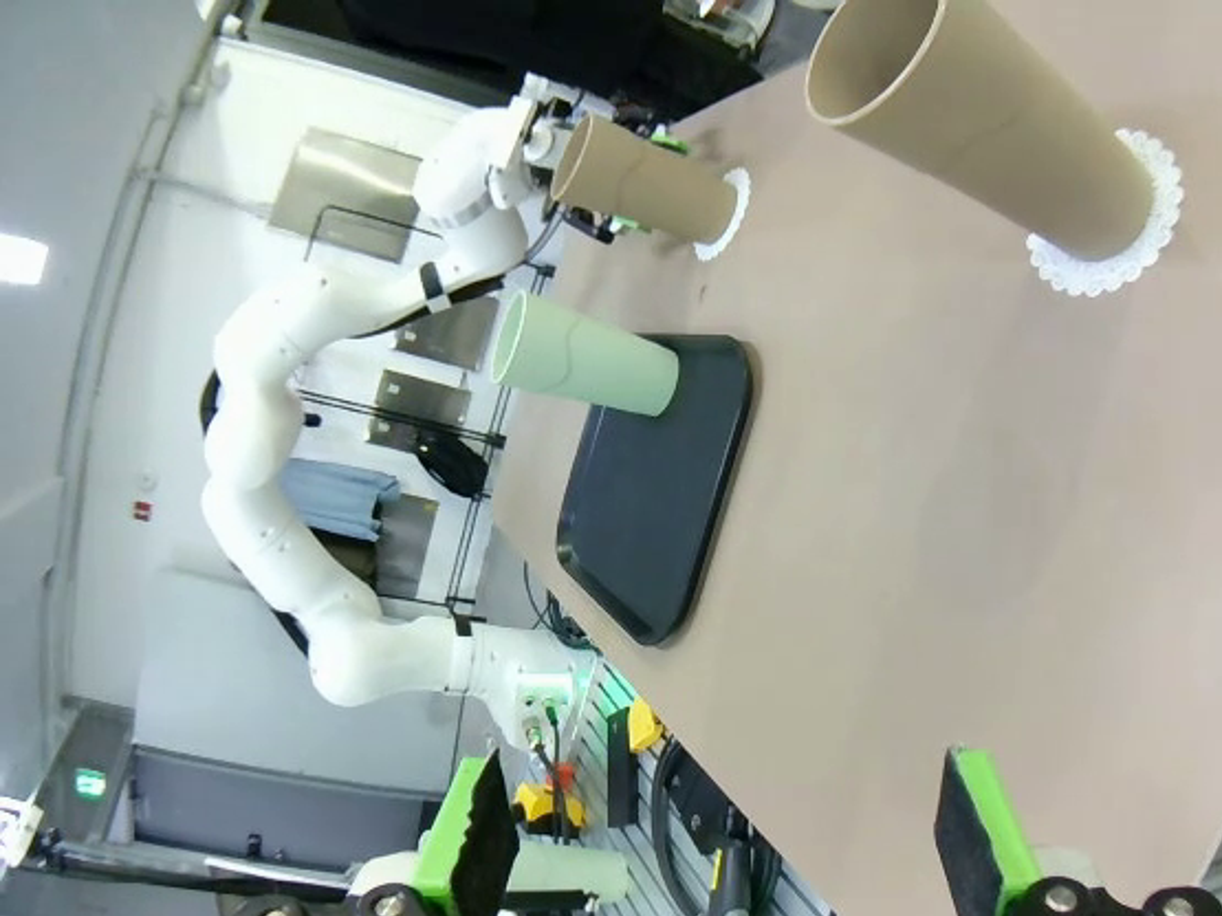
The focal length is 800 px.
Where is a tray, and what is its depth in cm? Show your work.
Position in the image: (652, 496)
Opposite edges: (610, 614), (693, 336)
Span in pixels = sqrt((693 - 610)^2 + (614 - 336)^2) = 290 px
Physical span ≈ 26.3 cm
Distance = focal length * physical span / span in pixels = 800 * 26.3 / 290 = 72.6 cm
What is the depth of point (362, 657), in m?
1.016
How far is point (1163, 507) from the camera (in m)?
0.299
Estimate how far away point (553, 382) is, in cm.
66.4
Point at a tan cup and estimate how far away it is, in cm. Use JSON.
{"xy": [978, 122], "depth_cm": 26.0}
